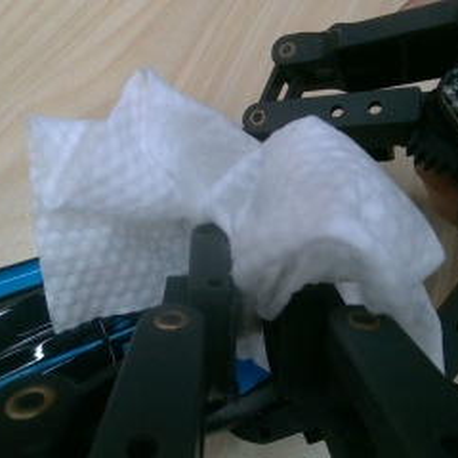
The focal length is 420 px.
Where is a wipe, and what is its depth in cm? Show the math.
Position in the image: (157, 170)
Edge pixels: (33, 191), (439, 249)
Span in pixels = sqrt((439 - 33)^2 + (249 - 191)^2) = 410 px
Actual span: about 9.6 cm
Depth = focal length * actual span / span in pixels = 420 * 9.6 / 410 = 9.8 cm
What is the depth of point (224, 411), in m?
0.097
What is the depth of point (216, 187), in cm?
9.8
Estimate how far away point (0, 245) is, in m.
0.138
